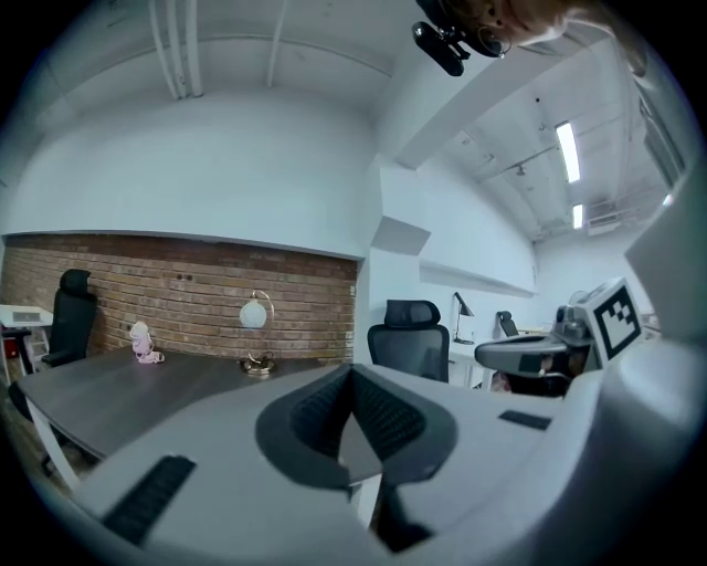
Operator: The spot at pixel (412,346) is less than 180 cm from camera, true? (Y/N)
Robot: Y
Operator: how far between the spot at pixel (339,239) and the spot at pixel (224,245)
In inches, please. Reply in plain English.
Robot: The vector from the spot at pixel (339,239) to the spot at pixel (224,245) has a length of 27.9 in.
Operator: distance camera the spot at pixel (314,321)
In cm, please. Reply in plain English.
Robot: In this image, the depth of the spot at pixel (314,321) is roughly 101.9 cm.
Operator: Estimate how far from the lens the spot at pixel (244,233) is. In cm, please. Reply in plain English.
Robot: The distance between the lens and the spot at pixel (244,233) is 78.6 cm.
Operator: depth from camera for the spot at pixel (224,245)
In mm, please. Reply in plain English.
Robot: The spot at pixel (224,245) lies at roughly 848 mm from the camera.
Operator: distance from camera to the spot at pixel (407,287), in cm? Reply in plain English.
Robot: Relative to the camera, the spot at pixel (407,287) sits at a depth of 109.6 cm.
